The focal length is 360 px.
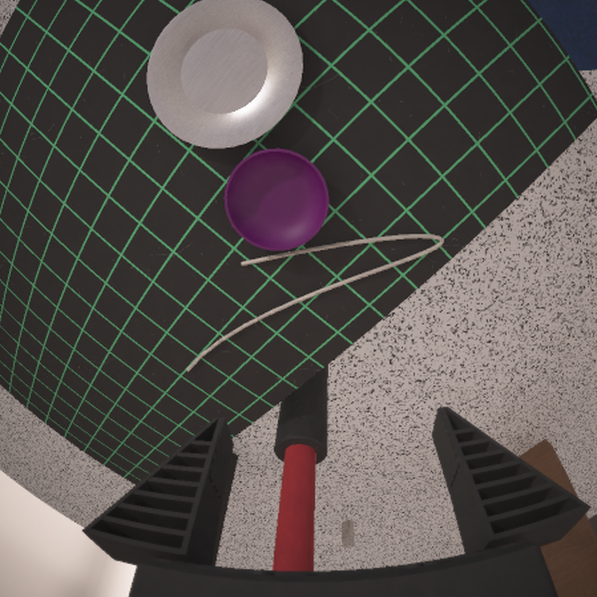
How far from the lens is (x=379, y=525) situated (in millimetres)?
2230

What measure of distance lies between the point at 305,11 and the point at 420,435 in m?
1.842

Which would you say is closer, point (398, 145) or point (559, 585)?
point (398, 145)

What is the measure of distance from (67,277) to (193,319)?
0.697 ft

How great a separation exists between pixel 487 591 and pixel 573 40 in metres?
0.685

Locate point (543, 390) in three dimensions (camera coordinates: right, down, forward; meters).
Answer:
(1.262, 0.496, 1.506)

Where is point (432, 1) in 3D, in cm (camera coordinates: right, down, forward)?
(13.3, -30.8, 25.9)

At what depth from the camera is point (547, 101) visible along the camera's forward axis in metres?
0.291

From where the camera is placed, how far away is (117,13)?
0.925 ft

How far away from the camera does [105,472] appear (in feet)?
7.196

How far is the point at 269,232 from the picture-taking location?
1.286 feet

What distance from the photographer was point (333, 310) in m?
0.444

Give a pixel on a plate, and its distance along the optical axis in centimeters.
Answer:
[225, 71], 31.3 centimeters

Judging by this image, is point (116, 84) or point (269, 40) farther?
point (116, 84)

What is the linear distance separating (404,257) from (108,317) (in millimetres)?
424

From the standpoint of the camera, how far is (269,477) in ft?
6.414

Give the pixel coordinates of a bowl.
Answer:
(277, 200)

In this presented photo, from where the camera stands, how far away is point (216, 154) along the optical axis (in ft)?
1.189
